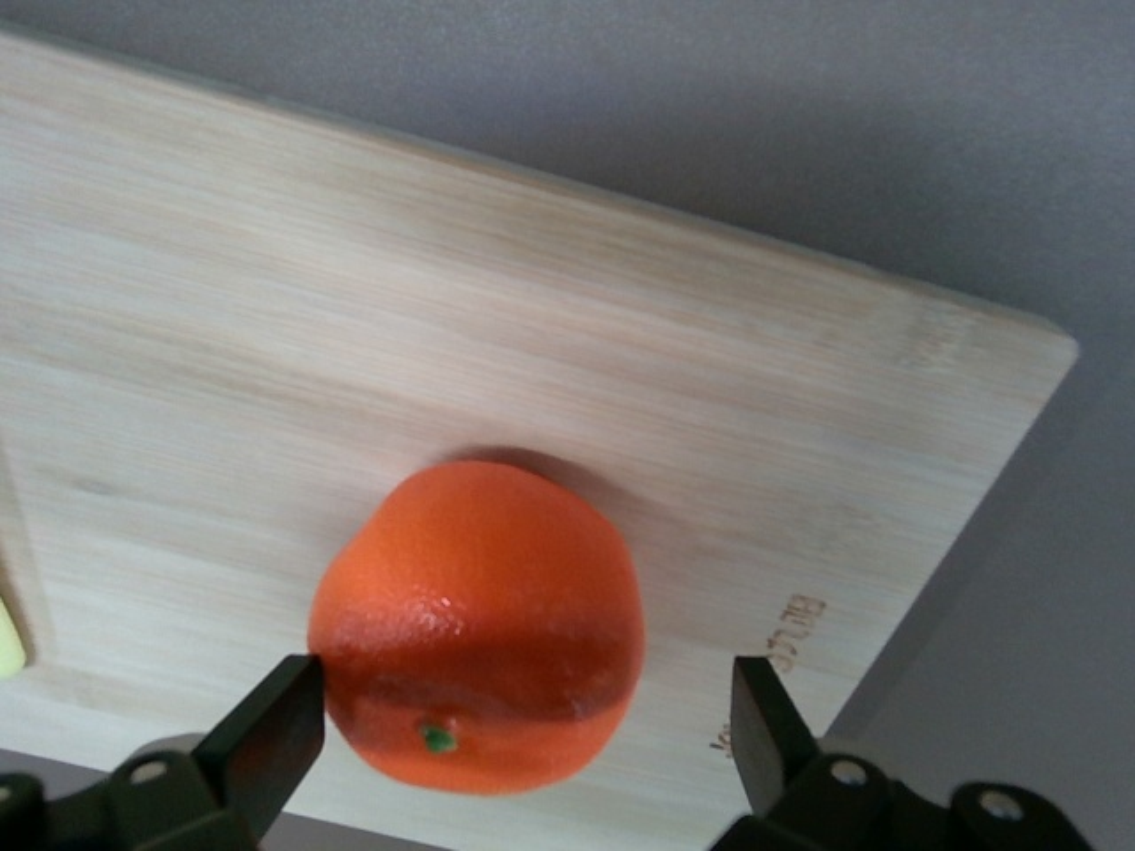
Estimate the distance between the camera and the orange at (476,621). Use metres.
0.13 meters.
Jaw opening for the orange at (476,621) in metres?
0.07 meters.
